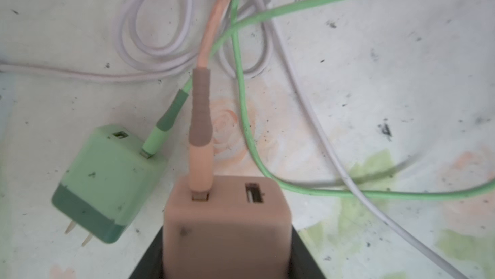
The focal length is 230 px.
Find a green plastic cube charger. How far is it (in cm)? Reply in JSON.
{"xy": [110, 178], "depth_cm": 11.7}
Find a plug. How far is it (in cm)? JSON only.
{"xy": [227, 236], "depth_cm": 6.8}
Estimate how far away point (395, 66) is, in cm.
13.4
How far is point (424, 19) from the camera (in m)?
0.133
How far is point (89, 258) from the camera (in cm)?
14.4
